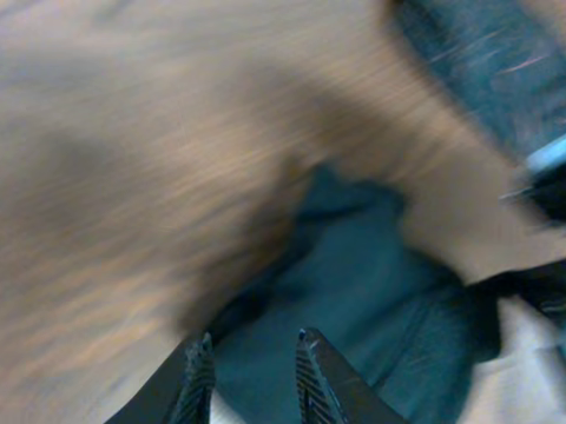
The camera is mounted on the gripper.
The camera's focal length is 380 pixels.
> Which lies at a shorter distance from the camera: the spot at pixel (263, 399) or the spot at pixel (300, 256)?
spot at pixel (263, 399)
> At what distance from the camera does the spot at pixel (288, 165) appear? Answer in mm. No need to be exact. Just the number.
324
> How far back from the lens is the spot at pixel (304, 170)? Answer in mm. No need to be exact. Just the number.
329
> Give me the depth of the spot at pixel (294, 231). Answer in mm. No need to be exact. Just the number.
299
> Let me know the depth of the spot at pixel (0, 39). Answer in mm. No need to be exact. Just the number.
271
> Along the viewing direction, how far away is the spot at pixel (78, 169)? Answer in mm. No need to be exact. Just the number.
260
